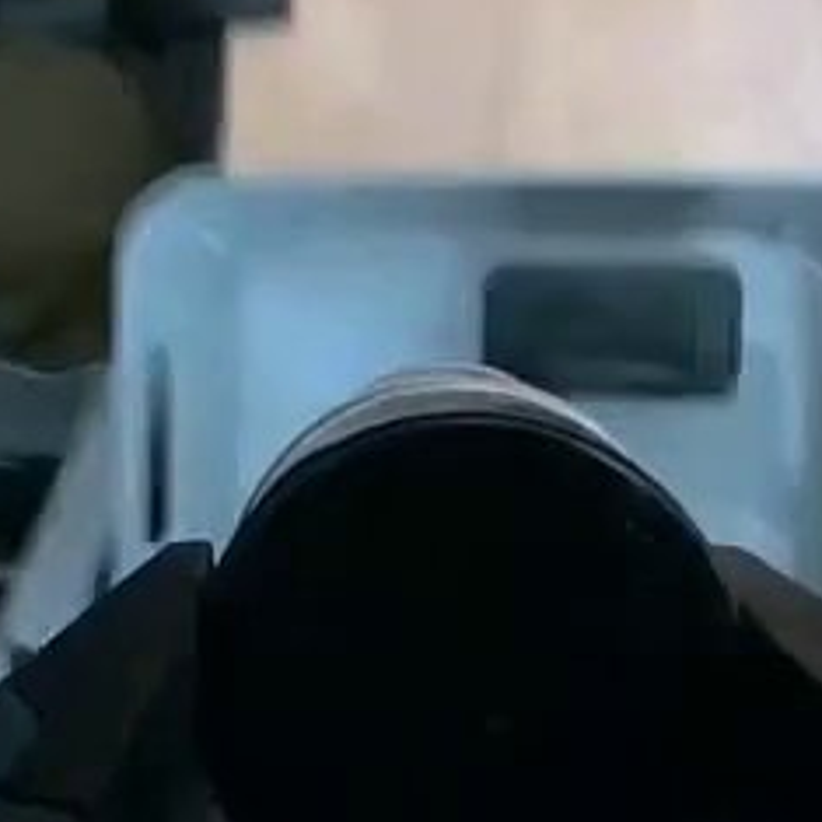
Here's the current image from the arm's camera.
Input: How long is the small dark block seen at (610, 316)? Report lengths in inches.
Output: 2
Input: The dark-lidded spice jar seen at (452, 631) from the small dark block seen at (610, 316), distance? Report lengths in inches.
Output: 7
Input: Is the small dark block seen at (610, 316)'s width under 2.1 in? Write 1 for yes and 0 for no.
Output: 1
